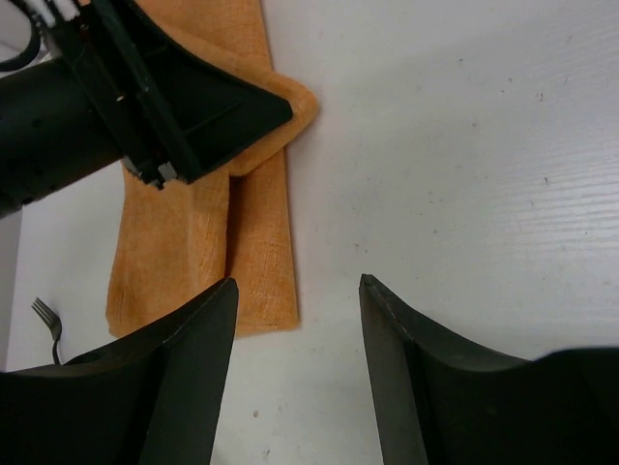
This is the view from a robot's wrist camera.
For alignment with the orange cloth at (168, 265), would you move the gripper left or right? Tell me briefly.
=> My answer: left.
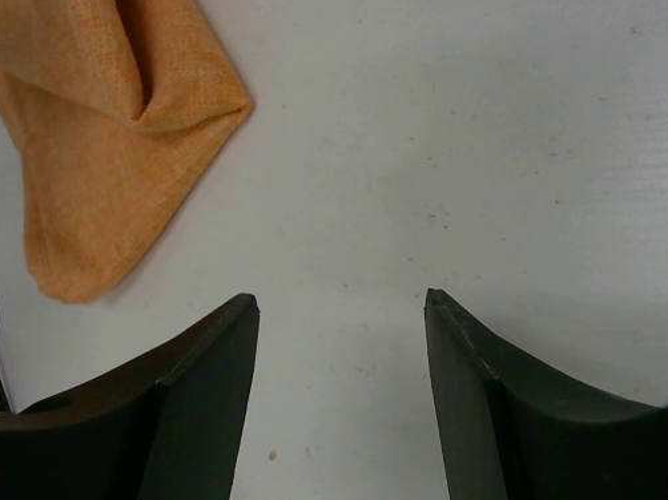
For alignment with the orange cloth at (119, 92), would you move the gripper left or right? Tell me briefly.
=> My answer: left.
